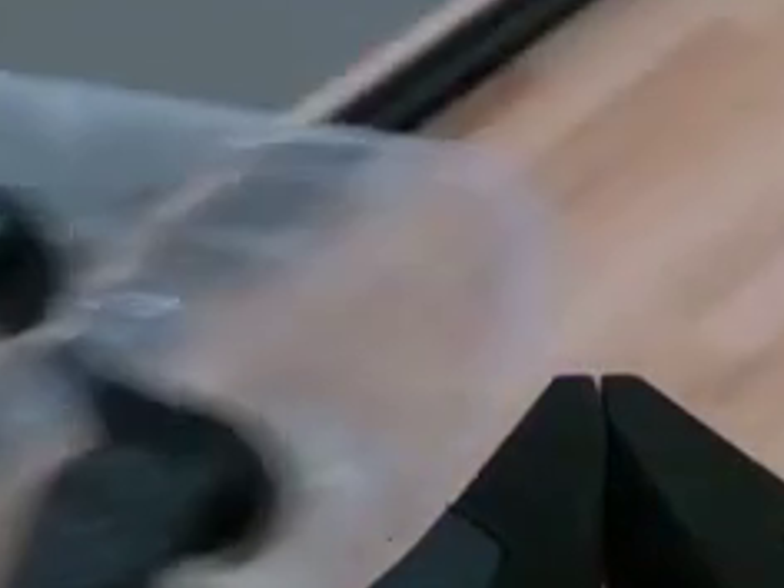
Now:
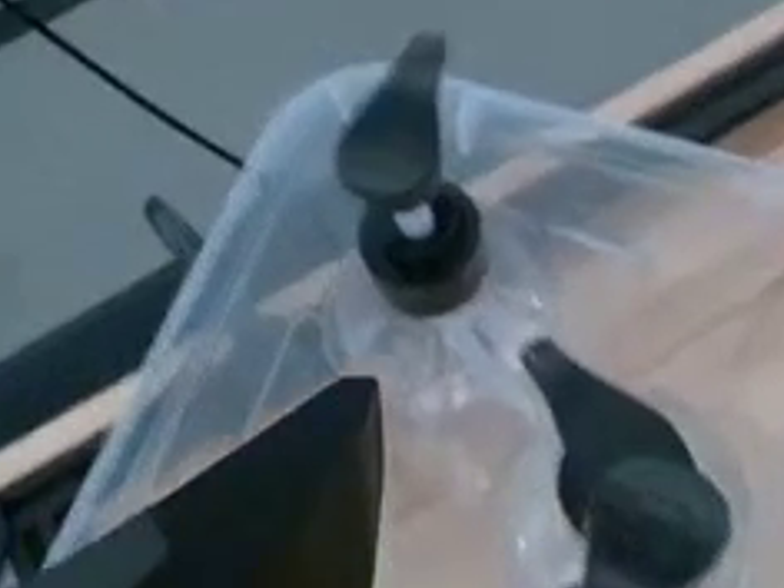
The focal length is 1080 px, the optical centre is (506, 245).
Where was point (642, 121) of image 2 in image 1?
[331, 117]
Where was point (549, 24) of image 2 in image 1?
[354, 40]
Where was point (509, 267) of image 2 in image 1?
[113, 279]
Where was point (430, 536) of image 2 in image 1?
hidden
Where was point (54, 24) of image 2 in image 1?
out of view
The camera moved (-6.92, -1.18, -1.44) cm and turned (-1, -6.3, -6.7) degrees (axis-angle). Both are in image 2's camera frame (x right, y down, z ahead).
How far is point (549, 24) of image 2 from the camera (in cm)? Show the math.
In image 1: (354, 40)
Lens distortion: small
Without the rotation = (354, 40) rotated by (1, 6.3, 6.7) degrees = (499, 13)
Parallax in x = 499 - 549 = -50 px
Pixels from centre = 499 - 506 = -7 px
Depth = (focal length * move right - pixels from centre * move ahead) / parallax = (1080 * (-6.92) - (-7) * (-1.44)) / (-50) = (-7473.6 - 10.08) / (-50) = -7483.68 / (-50) = 149.7 cm
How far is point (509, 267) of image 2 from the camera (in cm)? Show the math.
In image 1: (113, 279)
Lens distortion: small
Without the rotation = (113, 279) rotated by (1, 6.3, 6.7) degrees = (242, 222)
Parallax in x = 242 - 509 = -267 px
Pixels from centre = 242 - 506 = -264 px
Depth = (focal length * move right - pixels from centre * move ahead) / parallax = (1080 * (-6.92) - (-264) * (-1.44)) / (-267) = (-7473.6 - 380.16) / (-267) = -7853.76 / (-267) = 29.4 cm
